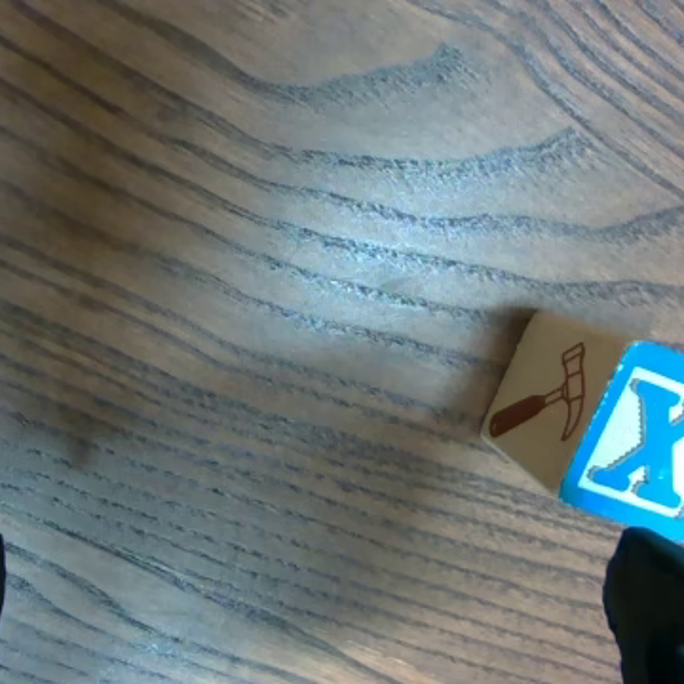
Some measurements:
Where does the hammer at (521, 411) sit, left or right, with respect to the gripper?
right

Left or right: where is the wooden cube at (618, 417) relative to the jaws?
right

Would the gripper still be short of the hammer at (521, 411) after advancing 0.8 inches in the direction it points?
yes

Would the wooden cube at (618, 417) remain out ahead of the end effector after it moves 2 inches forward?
no

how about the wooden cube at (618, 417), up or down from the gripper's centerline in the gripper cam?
up

